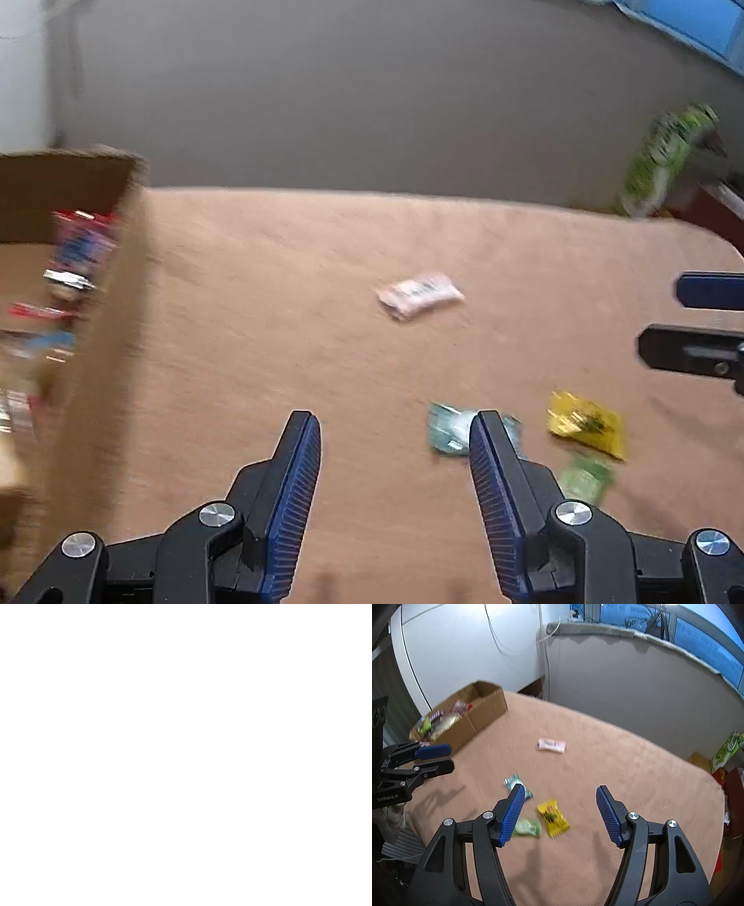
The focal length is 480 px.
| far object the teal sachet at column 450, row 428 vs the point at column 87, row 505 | The teal sachet at column 450, row 428 |
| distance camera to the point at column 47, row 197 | 0.23 m |
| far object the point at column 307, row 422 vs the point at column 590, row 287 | The point at column 590, row 287 |
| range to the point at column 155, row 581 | 0.06 m |
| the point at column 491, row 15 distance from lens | 0.64 m |
